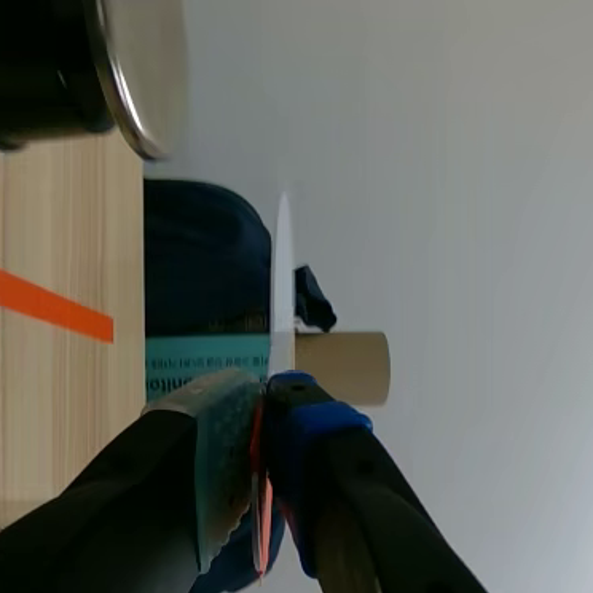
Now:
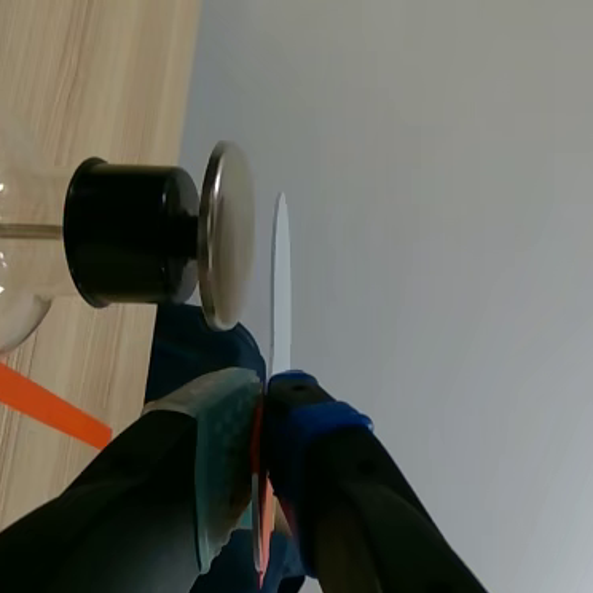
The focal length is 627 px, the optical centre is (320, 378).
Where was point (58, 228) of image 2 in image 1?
out of view
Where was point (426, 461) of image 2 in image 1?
[449, 324]
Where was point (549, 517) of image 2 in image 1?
[578, 369]
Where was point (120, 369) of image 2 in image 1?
[110, 254]
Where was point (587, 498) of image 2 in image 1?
out of view
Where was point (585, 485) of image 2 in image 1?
out of view
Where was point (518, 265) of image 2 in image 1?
[535, 99]
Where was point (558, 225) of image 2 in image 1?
[578, 47]
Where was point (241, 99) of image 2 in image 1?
out of view
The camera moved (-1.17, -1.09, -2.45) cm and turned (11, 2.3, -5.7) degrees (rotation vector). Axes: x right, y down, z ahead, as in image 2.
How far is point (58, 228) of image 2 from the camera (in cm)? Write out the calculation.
In image 1: out of view, so can't triangulate
Estimated depth ≈ 14.9 cm
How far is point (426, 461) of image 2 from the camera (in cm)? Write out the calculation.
In image 1: (449, 324)
Lens distortion: small
Corrected for the turn = (449, 324) rotated by (-11, -2.3, 5.7) degrees = (422, 456)
Parallax in y = 456 − 461 = -5 px, too small to triangulate
Estimated depth ≈ 103.7 cm
